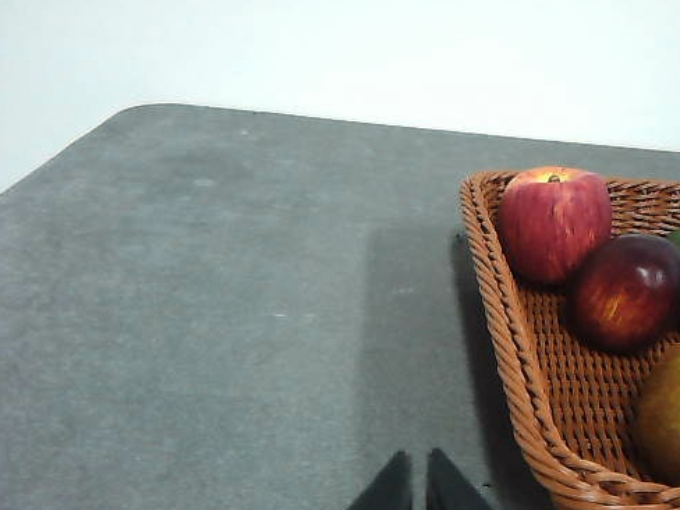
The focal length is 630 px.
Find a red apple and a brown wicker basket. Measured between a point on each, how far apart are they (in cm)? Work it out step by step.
Red apple: at (553, 218), depth ≈ 36.5 cm
Brown wicker basket: at (569, 392), depth ≈ 32.0 cm
Offset across the image ≈ 9.5 cm
Depth offset = 36.5 - 32.0 = 4.5 cm
Distance = √(offset across the image² + depth offset²) = √(9.5² + 4.5²) = 10.5 cm
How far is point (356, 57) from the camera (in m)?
0.67
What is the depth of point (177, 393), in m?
0.30
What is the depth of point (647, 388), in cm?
28.6
